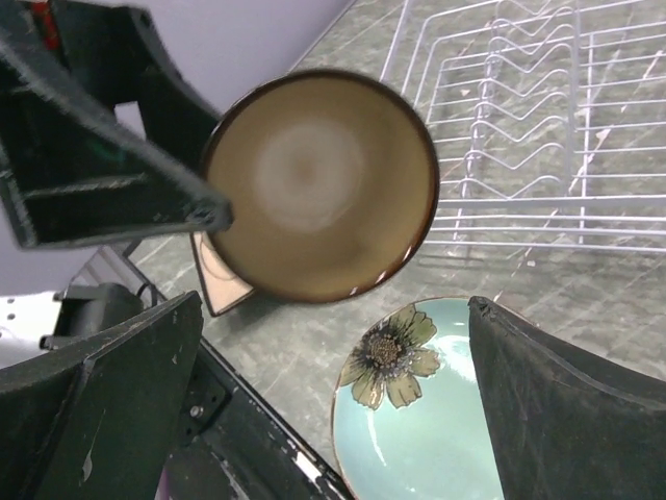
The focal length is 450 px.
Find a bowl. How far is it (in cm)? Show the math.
Location: (321, 164)
Edges: (311, 70), (333, 301)
Span in pixels = √((333 − 311)² + (301 − 70)²) = 232 px
Physical span ≈ 10.7 cm
Distance = focal length × physical span ÷ span in pixels = 450 × 10.7 ÷ 232 = 20.8 cm
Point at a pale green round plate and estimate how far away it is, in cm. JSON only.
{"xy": [410, 431], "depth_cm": 38.2}
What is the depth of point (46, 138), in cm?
18.1
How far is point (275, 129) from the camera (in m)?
0.21
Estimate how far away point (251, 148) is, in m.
0.20
